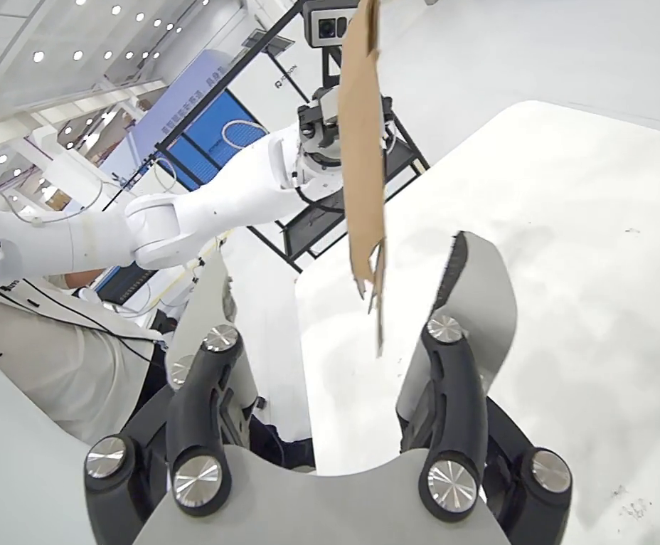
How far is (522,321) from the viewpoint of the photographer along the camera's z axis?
38.1 centimetres

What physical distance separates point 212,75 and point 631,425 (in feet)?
17.079

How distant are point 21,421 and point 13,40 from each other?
5.554 metres

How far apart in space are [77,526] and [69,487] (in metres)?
0.036

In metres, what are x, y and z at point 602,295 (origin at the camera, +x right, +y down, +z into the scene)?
(0.278, 0.026, 0.335)

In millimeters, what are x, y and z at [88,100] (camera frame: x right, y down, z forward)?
(-3462, -2420, 4656)

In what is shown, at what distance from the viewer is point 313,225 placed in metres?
1.517

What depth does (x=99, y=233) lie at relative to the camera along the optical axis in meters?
0.500

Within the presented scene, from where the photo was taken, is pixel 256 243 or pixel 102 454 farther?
pixel 256 243

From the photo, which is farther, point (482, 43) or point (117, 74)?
point (117, 74)

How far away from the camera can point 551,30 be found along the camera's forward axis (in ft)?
5.821

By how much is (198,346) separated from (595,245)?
436mm

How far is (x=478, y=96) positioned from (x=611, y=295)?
1971mm

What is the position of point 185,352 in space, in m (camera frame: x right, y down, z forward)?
(-0.040, 0.022, 0.094)

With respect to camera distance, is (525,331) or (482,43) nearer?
(525,331)

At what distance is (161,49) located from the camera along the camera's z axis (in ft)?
15.431

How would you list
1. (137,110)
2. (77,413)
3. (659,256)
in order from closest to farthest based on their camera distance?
1. (659,256)
2. (77,413)
3. (137,110)

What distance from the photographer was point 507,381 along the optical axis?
35.6 centimetres

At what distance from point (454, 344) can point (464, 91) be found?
2.398 metres

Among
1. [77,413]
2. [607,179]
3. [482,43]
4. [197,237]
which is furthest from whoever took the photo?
[482,43]

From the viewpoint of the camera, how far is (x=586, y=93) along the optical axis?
4.355ft

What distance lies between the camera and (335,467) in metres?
0.440

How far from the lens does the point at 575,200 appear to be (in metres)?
0.416
